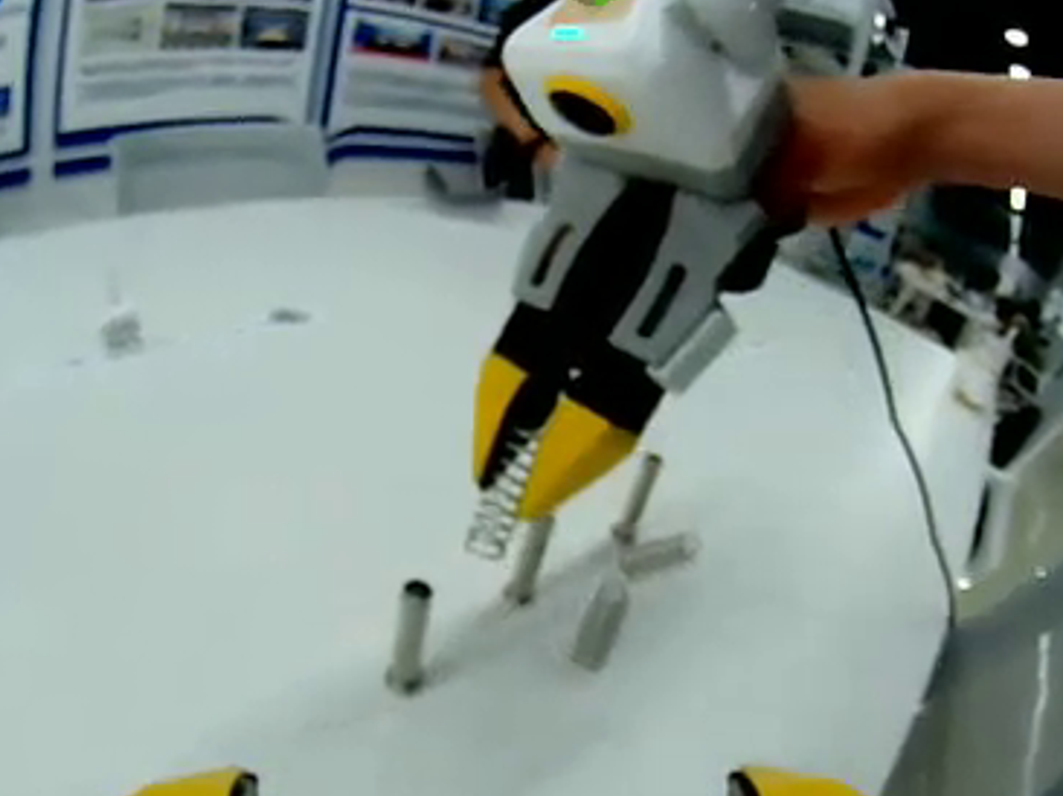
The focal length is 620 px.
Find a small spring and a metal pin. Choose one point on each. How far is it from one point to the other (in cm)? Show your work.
Small spring: at (495, 518), depth: about 23.0 cm
Metal pin: at (410, 614), depth: about 22.7 cm
Difference across the image: about 4.8 cm
Depth difference = 23.0 - 22.7 = 0.3 cm
Distance = sqrt(difference across the image^2 + depth difference^2) = sqrt(4.8^2 + 0.3^2) = 4.8 cm
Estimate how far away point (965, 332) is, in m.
3.956
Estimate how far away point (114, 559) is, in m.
0.279
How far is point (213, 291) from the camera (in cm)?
59.1
